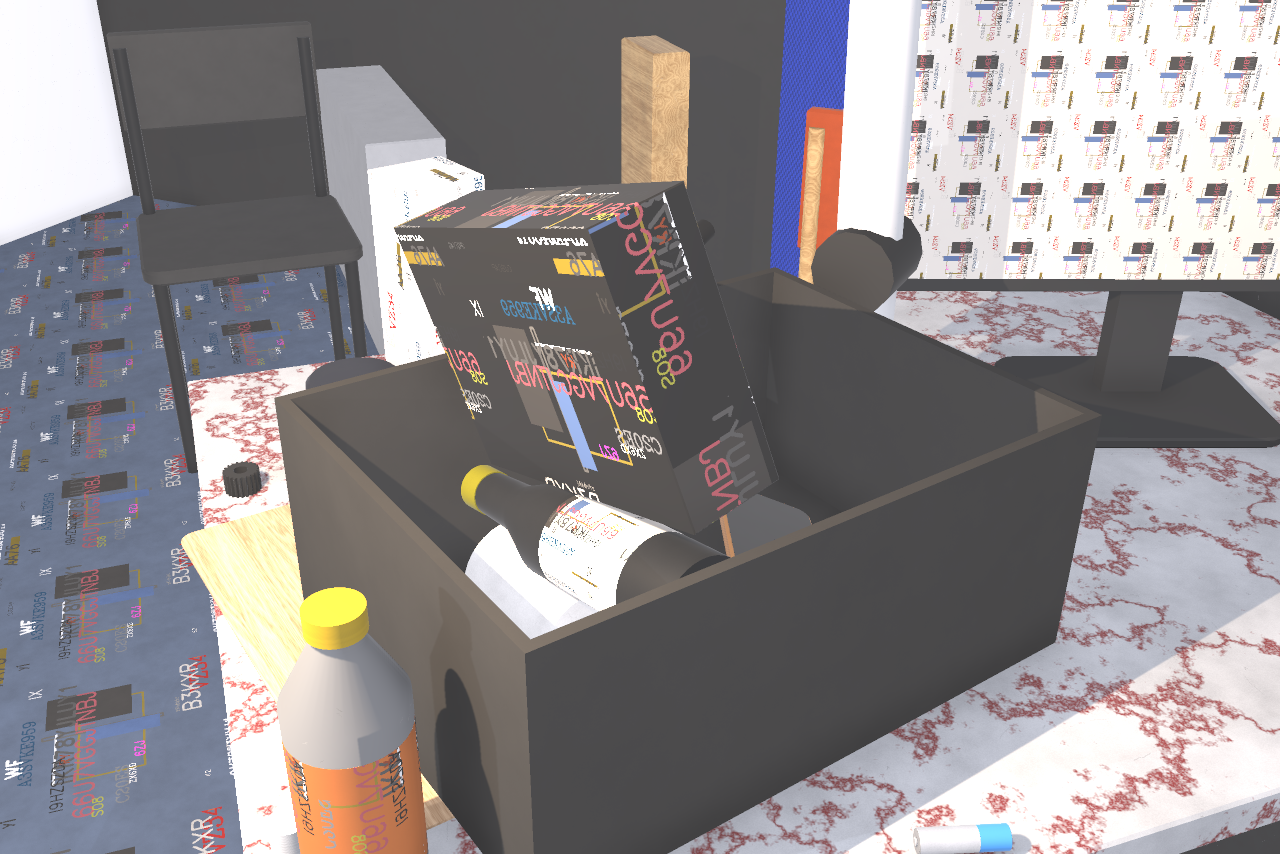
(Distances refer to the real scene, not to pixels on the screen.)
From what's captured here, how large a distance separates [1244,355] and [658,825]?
87.9cm

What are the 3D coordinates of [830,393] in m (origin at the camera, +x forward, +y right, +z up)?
(0.937, 0.143, 0.025)

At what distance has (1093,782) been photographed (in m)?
0.715

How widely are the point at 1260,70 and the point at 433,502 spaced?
0.735 metres

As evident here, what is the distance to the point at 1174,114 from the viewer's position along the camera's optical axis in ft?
3.320

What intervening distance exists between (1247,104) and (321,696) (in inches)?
34.05

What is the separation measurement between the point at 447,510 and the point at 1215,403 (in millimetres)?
706

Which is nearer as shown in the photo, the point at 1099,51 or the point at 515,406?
the point at 515,406

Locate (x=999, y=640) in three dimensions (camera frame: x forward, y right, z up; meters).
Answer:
(0.782, 0.226, -0.134)

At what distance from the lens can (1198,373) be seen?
1.177 meters

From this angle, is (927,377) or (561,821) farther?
(927,377)

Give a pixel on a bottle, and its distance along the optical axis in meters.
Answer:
(585, 539), 0.693 meters

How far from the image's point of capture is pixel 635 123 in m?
2.418

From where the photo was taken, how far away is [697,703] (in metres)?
0.628

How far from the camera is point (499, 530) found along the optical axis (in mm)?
804

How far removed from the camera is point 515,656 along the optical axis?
55.2 cm

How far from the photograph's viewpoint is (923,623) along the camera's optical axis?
2.370ft

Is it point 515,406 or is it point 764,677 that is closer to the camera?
point 764,677
